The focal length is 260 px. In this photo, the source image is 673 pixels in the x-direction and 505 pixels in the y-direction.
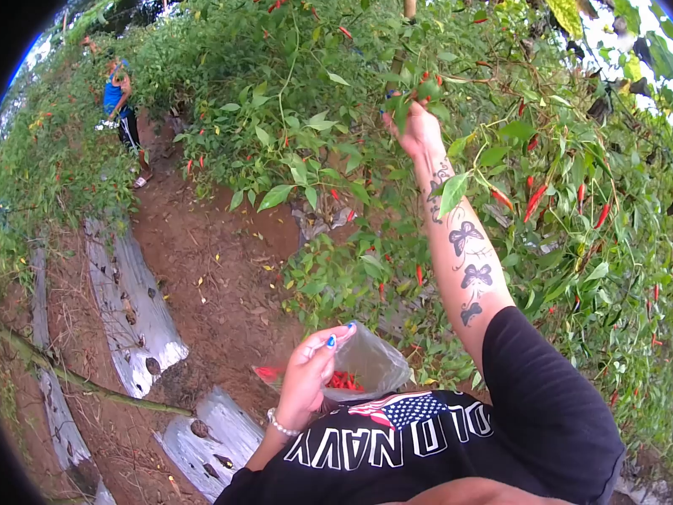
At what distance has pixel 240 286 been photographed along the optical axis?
1609 mm

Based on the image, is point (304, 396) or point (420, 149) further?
point (420, 149)

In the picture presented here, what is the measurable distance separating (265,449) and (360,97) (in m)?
0.93

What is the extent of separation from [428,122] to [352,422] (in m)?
0.41

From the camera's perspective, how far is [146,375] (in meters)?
1.03

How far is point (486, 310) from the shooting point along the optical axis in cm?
24.5

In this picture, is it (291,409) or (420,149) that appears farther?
(420,149)

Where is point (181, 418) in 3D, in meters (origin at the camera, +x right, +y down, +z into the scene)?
(-0.825, 0.822, 0.937)

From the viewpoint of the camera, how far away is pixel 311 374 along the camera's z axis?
0.952 ft

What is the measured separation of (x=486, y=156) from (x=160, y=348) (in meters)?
1.61

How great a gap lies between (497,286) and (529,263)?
236mm

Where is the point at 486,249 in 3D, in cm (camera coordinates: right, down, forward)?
(18.4, -0.6, 27.9)

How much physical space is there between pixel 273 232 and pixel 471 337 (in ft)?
5.41

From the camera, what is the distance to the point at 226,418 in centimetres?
97.9

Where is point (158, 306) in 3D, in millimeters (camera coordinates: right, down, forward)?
(-1135, 319, 1313)

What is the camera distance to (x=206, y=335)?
1.33 m

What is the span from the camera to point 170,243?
1.77 metres

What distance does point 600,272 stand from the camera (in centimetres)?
17.9

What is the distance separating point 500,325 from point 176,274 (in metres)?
1.89

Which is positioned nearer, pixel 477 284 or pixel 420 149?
pixel 477 284

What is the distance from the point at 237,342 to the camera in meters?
1.37
